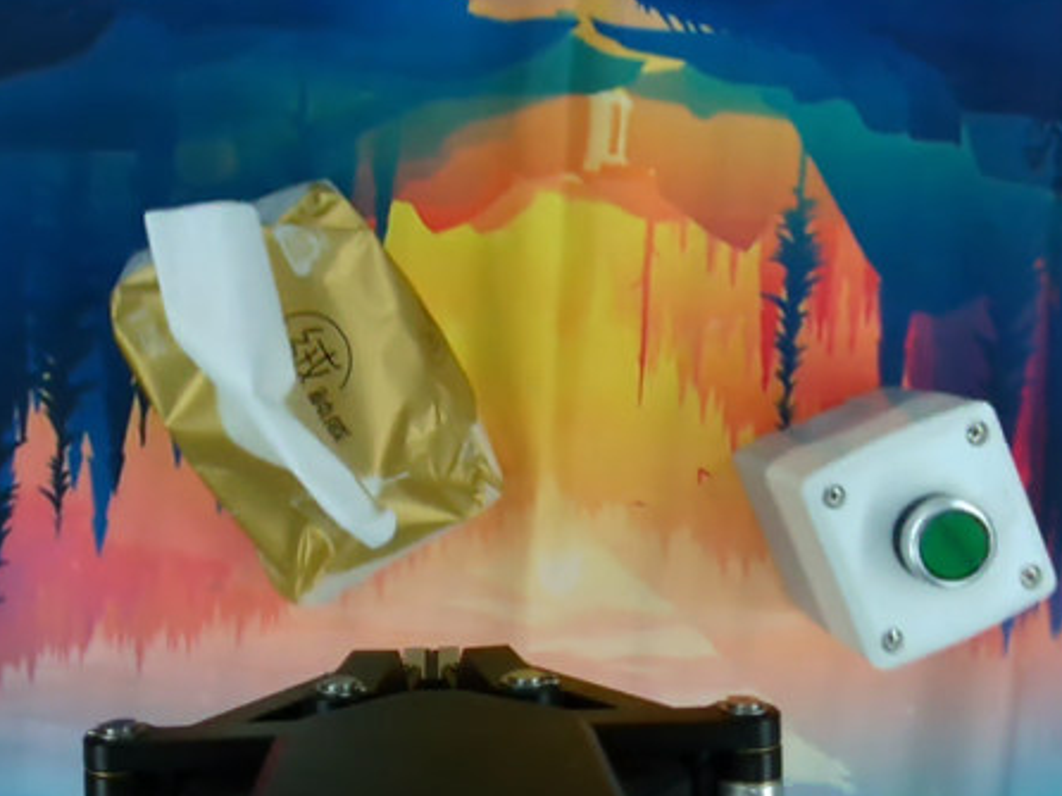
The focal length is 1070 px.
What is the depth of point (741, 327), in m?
0.42
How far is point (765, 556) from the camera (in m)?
0.43
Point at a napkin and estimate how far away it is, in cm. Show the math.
Position in the image: (236, 325)
Edge pixels: (197, 206), (407, 552)
Size in pixels = sqrt((407 - 197)^2 + (552 - 206)^2) = 405 px
Physical size: about 13.5 cm
Distance from the camera = focal length * physical size / size in pixels = 1070 * 13.5 / 405 = 35.7 cm
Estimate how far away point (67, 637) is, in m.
0.42
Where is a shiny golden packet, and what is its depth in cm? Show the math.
Position in the image: (363, 434)
Edge pixels: (205, 216), (406, 548)
Size in pixels = sqrt((406 - 205)^2 + (548 - 216)^2) = 388 px
Physical size: about 12.8 cm
Distance from the camera = focal length * physical size / size in pixels = 1070 * 12.8 / 388 = 35.3 cm
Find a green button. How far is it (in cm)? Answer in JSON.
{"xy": [956, 544], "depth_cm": 34.7}
